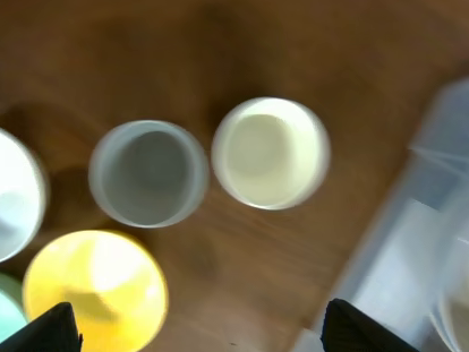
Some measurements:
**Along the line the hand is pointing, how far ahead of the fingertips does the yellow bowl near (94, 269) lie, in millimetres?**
215 millimetres

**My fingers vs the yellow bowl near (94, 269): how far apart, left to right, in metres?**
0.107 metres to the left

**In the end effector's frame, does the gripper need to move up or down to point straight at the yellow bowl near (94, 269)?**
down

